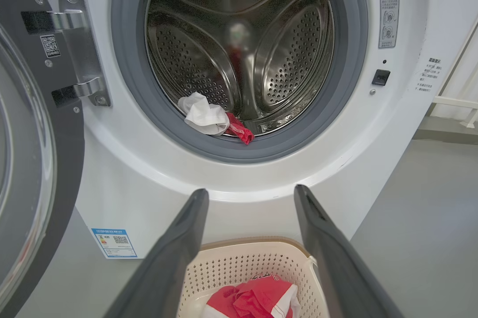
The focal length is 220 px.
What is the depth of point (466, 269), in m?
0.538
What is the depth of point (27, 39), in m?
0.172
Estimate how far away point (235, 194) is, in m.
0.393
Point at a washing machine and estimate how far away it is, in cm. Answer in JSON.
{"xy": [325, 70], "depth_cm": 32.6}
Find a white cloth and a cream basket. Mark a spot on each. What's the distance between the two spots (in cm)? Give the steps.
White cloth: pixel (207, 119), depth ≈ 37.0 cm
Cream basket: pixel (229, 261), depth ≈ 42.7 cm
Difference in the image plane ≈ 27.3 cm
Depth difference = 42.7 − 37.0 = 5.7 cm
Distance = √(difference in the image plane² + depth difference²) = √(27.3² + 5.7²) = 27.9 cm
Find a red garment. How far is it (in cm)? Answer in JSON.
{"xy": [237, 129], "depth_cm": 38.9}
